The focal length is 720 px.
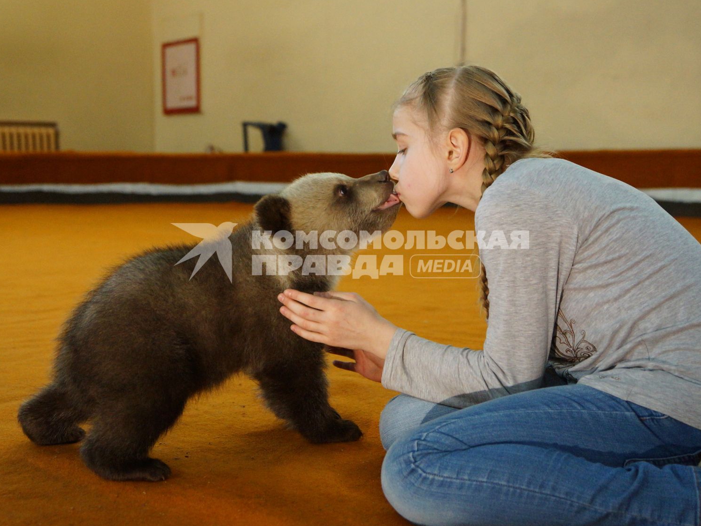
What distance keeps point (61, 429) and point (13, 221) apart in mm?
8175

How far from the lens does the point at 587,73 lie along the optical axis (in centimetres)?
999

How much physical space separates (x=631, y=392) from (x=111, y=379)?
1.38 m

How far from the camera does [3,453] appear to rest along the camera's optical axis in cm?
228

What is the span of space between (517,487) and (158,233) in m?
7.27

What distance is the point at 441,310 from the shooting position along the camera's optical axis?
14.8 ft

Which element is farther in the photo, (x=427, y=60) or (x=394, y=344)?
(x=427, y=60)

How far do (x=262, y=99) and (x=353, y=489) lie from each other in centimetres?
1318

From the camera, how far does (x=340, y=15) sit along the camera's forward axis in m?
13.0

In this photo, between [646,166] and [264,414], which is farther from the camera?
[646,166]

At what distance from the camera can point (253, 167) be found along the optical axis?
11.9 m

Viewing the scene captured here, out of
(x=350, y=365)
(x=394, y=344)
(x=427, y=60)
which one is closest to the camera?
(x=394, y=344)

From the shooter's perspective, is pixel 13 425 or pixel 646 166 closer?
pixel 13 425

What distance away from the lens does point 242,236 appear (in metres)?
2.39

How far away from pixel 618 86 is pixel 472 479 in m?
9.19

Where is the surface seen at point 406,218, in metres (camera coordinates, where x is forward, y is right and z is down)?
(10.06, 0.79, -0.63)

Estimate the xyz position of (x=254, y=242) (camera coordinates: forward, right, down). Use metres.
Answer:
(2.37, -0.32, -0.07)

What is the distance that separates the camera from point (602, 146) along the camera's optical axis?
1005cm

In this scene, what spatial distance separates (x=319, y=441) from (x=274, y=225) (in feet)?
2.44

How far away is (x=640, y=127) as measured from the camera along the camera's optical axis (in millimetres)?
9650

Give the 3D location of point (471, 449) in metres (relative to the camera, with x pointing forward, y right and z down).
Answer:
(1.74, 0.29, 0.45)

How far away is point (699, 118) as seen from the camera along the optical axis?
30.0 ft

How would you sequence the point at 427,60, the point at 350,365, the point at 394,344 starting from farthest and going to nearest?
the point at 427,60
the point at 350,365
the point at 394,344
